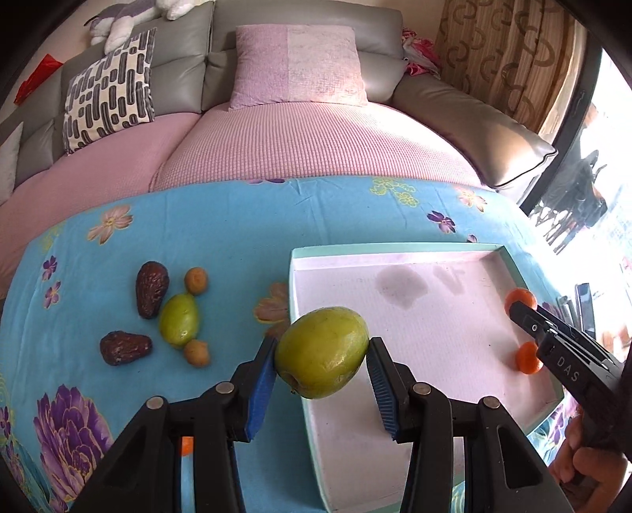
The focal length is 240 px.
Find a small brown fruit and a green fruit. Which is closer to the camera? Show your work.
Small brown fruit: at (196, 278), depth: about 20.9 cm
Green fruit: at (321, 351), depth: about 9.8 cm
Depths: 9.8 < 20.9
Closer to the camera: green fruit
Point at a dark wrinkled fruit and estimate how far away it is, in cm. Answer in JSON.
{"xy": [119, 348], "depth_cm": 15.4}
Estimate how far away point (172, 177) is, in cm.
35.4
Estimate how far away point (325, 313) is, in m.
0.113
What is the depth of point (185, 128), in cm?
55.2
